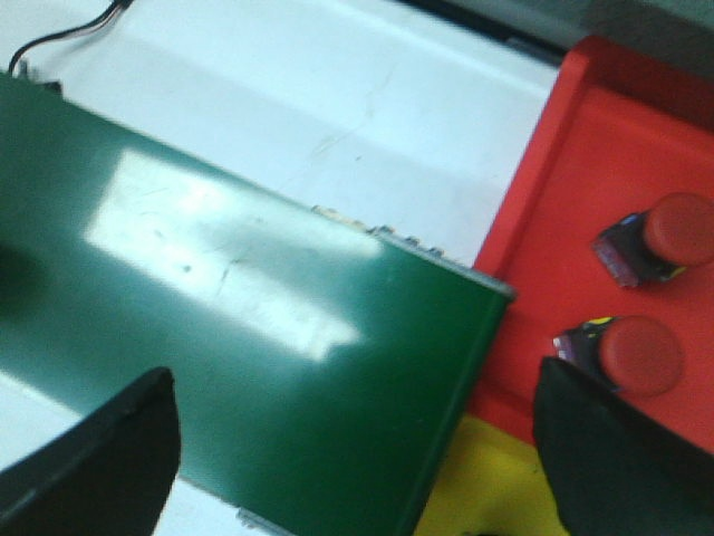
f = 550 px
**Question:** Along the viewing direction, how far away is pixel [231, 103] in cm? A rough figure will do.
**Answer:** 37 centimetres

**Question:** Along the viewing direction, how far away is pixel [427, 26] in cm? A rough figure will do.
**Answer:** 38 centimetres

**Question:** Along the viewing direction, how far away is pixel [306, 151] in cm? A rough figure will do.
**Answer:** 36 centimetres

**Question:** Along the viewing direction, how far away is pixel [682, 266] in cm? A rough figure will do.
**Answer:** 28 centimetres

**Question:** Along the viewing direction, how far away is pixel [297, 420] in cm? A rough figure will do.
**Answer:** 27 centimetres

**Question:** Along the viewing direction, how far away is pixel [374, 440] in cm? A rough figure will do.
**Answer:** 26 centimetres

